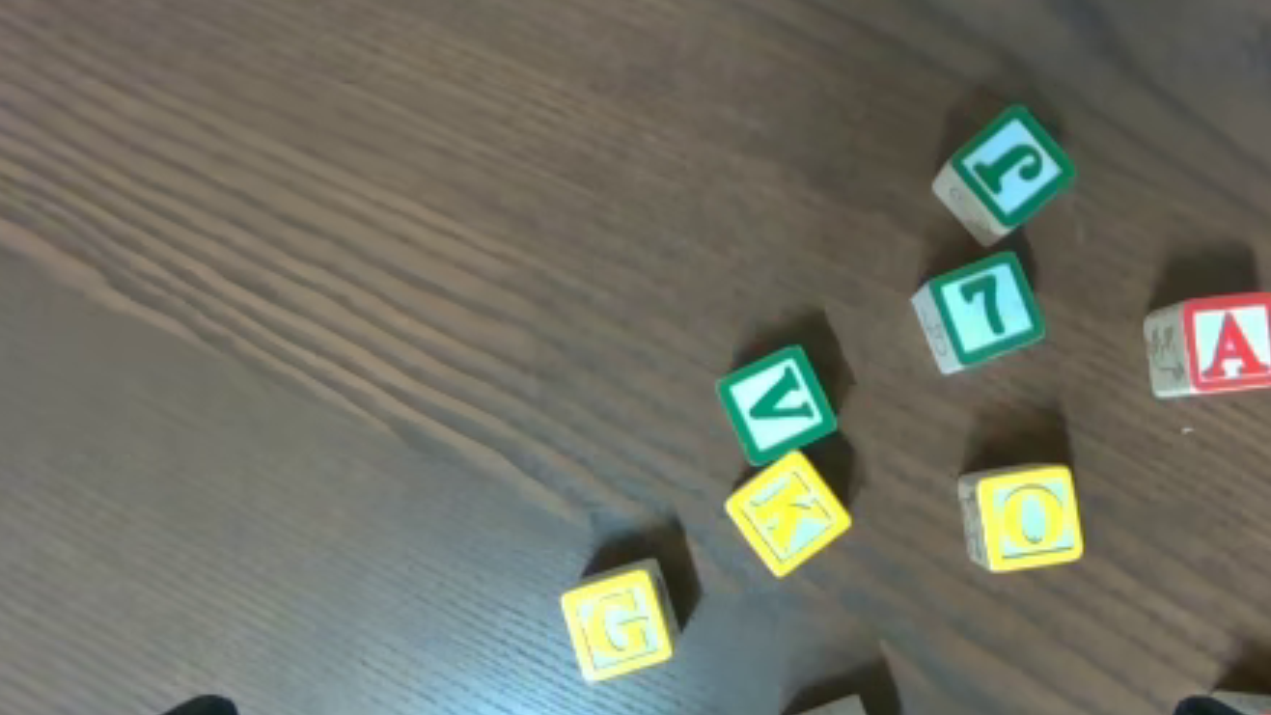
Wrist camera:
(1) More than 5 cm wide: is that true of the yellow cube located at column 791, row 519?
Solution: no
(2) Tell me the distance between the camera and the yellow cube located at column 791, row 519. (in centimetres)
Solution: It's roughly 29.9 cm from the lens.
